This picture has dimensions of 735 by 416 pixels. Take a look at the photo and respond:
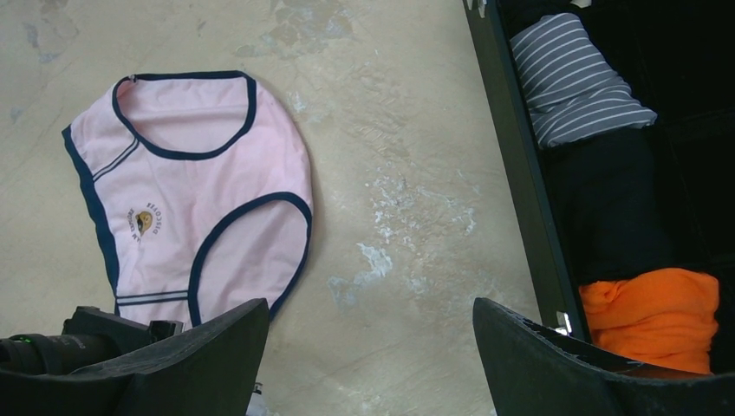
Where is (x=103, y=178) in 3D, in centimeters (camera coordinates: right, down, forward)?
(-26.7, -3.4, 36.8)

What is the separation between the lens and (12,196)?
15.34 inches

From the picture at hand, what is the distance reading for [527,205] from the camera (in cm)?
24.1

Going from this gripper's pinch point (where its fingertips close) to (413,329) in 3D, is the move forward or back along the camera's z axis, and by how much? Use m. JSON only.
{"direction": "forward", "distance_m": 0.141}

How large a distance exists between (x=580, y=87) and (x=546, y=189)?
0.261 feet

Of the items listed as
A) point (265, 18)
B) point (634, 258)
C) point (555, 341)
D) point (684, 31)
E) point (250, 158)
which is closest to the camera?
point (555, 341)

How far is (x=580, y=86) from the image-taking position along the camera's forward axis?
9.38 inches

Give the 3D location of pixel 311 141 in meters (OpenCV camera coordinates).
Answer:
(-0.055, -0.062, 0.330)

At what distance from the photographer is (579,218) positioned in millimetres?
233

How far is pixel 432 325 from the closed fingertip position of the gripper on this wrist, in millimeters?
155

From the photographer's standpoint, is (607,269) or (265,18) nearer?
(607,269)

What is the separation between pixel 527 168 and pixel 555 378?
6.38 inches

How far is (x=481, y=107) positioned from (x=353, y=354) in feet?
0.73

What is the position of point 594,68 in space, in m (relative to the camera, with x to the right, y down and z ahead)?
(0.142, -0.093, 0.240)

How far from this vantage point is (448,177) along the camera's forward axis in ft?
0.99

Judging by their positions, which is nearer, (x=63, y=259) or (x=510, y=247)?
(x=510, y=247)

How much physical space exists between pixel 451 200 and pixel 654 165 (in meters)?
0.13

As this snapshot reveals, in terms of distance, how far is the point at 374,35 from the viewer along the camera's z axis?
1.097ft

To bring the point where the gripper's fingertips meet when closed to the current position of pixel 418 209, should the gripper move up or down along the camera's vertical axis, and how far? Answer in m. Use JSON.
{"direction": "up", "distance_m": 0.039}

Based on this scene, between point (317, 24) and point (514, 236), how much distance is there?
0.844ft

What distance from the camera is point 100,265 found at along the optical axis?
1.162ft

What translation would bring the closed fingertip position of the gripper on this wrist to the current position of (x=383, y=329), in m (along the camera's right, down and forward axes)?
(0.010, 0.055, 0.146)

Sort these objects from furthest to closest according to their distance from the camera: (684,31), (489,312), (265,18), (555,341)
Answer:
1. (265,18)
2. (684,31)
3. (489,312)
4. (555,341)

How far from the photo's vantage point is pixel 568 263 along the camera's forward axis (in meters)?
0.20

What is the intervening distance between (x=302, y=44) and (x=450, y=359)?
11.82 inches

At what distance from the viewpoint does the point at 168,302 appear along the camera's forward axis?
33.0 cm

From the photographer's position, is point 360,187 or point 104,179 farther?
point 104,179
